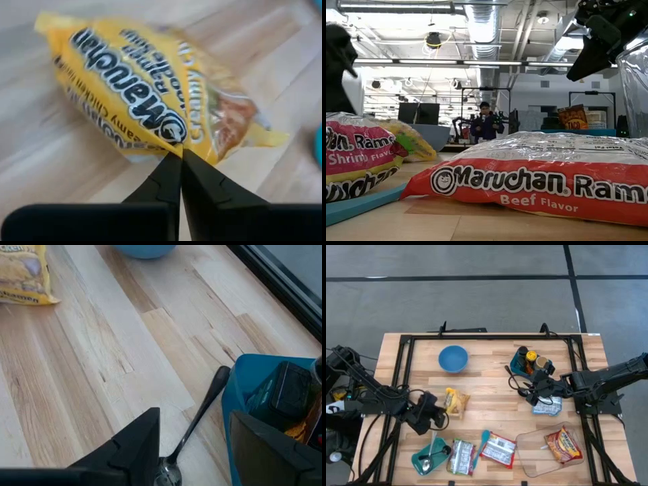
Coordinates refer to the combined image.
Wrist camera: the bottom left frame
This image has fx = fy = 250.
Looking through the camera, the metal spoon at (191, 429) is about 27.5 centimetres away.
The vertical component of the metal spoon at (191, 429)'s offset from the gripper axis, in the wrist image, is 9.4 centimetres down.
